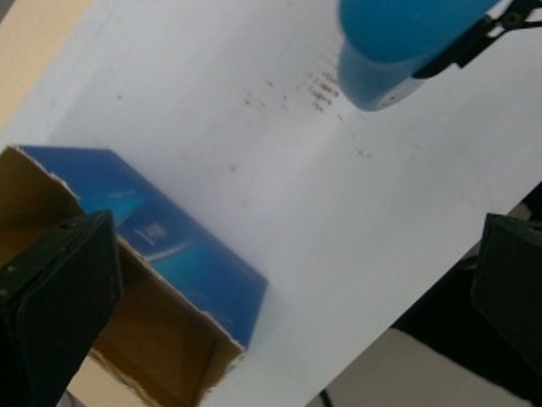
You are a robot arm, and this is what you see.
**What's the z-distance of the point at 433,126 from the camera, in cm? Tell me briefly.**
The range from the camera to the point at 433,126 is 42.7 centimeters.

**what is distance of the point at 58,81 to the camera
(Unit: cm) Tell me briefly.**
Looking through the camera, the point at 58,81 is about 45.0 centimeters away.

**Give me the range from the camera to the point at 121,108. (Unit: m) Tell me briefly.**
Relative to the camera, the point at 121,108 sits at a depth of 0.449 meters.

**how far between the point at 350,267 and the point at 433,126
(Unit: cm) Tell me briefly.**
The point at 433,126 lies at a distance from the point at 350,267 of about 18.0 centimeters.

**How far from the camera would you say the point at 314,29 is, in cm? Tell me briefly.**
Seen from the camera, the point at 314,29 lies at a depth of 42.1 centimeters.

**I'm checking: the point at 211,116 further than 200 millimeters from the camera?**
yes

